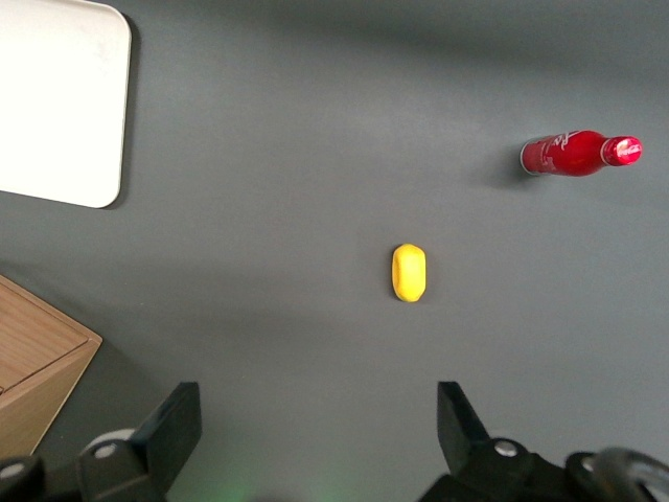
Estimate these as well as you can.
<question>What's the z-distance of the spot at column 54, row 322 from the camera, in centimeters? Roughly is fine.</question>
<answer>Its depth is about 58 centimeters.</answer>
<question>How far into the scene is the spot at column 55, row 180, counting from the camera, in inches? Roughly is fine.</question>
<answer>Depth: 22 inches.</answer>
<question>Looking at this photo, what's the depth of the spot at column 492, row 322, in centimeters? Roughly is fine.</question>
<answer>It's about 60 centimeters away.</answer>
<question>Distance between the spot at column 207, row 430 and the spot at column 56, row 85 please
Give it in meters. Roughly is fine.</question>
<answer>That's roughly 0.55 meters.</answer>
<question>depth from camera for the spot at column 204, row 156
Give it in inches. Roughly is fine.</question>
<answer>22 inches or so.</answer>
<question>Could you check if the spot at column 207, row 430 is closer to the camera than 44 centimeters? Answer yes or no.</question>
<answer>no</answer>
